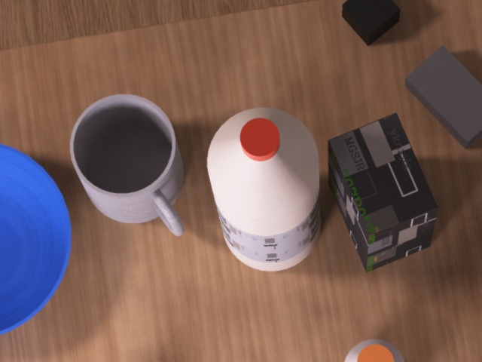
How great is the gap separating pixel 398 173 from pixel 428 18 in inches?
9.68

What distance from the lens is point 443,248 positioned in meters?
1.958

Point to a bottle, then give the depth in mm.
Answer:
[266,188], 1709 mm

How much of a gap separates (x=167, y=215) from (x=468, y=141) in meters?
0.278

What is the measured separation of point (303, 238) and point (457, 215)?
0.166m

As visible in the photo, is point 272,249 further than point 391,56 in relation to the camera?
No

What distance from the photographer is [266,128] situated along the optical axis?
1668mm

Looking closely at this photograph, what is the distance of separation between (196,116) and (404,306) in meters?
0.253

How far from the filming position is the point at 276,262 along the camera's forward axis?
75.57 inches

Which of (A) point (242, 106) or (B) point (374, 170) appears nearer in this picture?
(B) point (374, 170)

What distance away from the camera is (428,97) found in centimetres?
196.1

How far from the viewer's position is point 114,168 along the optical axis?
6.506ft

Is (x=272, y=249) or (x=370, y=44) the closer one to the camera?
(x=272, y=249)

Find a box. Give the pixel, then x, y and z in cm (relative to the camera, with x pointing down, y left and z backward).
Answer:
(381, 192), at (1.0, -11.5, -180.7)

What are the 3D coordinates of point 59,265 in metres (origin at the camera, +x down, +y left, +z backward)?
(0.074, 0.158, -1.927)

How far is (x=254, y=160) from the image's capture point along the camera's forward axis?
1.679 m

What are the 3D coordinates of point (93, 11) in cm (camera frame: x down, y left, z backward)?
(-21.5, 18.8, -282.1)

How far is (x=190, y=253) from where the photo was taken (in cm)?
196.7

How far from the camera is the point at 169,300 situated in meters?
1.958
